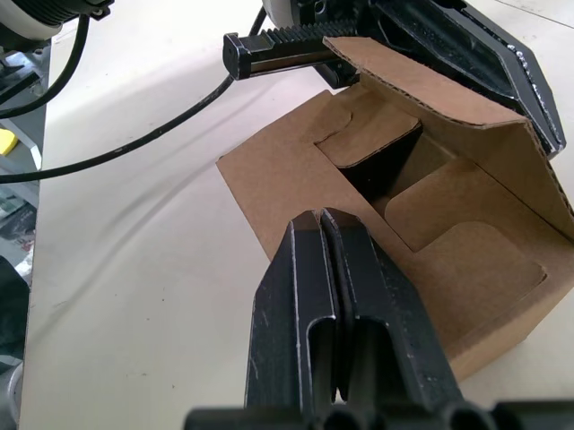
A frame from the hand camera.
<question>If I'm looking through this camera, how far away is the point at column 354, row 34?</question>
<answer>12.9 cm</answer>
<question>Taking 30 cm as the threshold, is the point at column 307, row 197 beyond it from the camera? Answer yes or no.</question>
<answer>No</answer>
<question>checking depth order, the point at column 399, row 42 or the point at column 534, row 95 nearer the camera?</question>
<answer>The point at column 534, row 95</answer>
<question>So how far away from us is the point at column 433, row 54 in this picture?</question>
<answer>10.2 cm</answer>
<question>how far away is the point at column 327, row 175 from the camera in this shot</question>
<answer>12.1 cm</answer>
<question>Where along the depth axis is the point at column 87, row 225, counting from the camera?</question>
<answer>24.0 cm</answer>
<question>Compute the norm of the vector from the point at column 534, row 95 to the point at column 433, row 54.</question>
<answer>2.9 cm</answer>
